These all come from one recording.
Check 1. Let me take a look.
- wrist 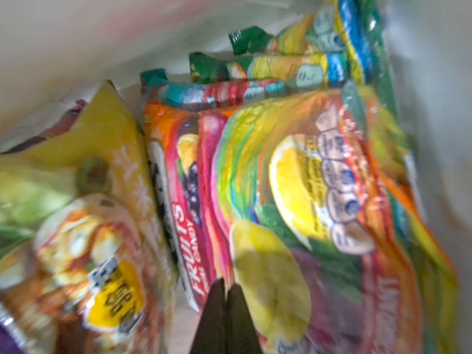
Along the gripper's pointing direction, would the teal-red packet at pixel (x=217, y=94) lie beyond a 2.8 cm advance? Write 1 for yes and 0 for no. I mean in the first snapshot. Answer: 1
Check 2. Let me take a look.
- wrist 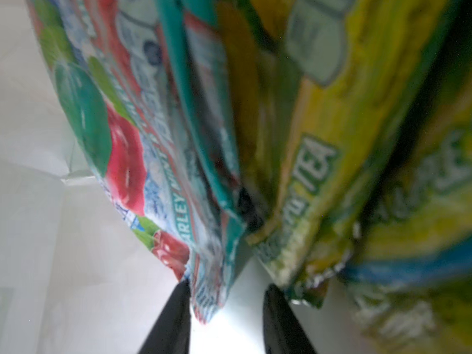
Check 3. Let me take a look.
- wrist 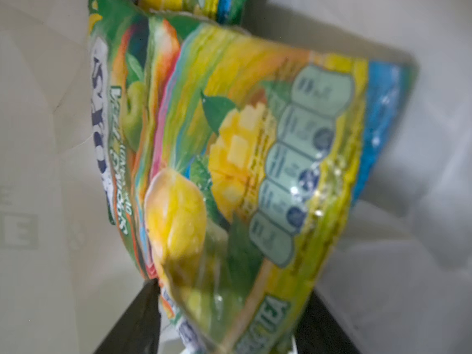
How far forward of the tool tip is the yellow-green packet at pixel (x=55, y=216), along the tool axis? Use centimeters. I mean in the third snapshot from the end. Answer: ~0.7 cm.
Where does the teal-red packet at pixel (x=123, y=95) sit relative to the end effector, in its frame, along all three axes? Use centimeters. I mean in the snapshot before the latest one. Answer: Left: 2.7 cm, up: 6.3 cm and forward: 1.2 cm.
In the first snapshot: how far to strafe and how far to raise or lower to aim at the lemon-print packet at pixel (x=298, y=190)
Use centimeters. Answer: Right: 2.1 cm and up: 4.1 cm.
